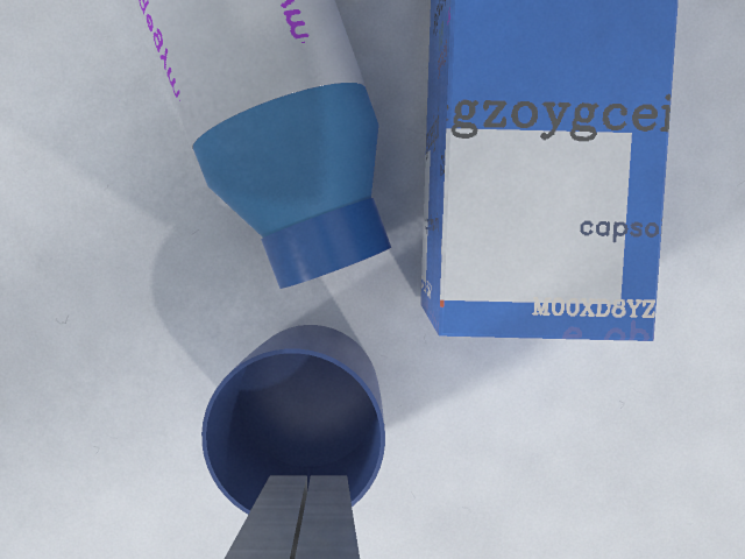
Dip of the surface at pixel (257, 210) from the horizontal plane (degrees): 47
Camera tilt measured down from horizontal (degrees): 84
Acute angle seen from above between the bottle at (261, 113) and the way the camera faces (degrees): 21
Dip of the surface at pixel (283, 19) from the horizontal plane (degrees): 26
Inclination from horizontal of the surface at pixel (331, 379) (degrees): 0
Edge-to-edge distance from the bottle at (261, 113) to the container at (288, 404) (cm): 1.3
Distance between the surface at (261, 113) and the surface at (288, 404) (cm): 8.4
